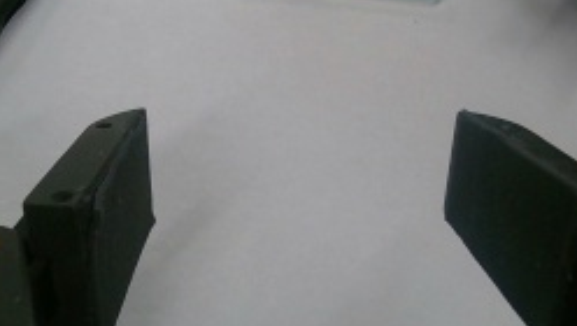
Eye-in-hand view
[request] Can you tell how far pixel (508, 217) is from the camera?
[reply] about 9.3 centimetres
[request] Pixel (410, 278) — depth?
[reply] about 18.6 centimetres
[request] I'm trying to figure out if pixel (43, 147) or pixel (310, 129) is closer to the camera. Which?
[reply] pixel (43, 147)
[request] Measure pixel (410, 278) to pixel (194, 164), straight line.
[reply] about 8.7 centimetres
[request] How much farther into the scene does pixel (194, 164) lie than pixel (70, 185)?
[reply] about 9.4 centimetres
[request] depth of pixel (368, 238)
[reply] about 18.5 centimetres
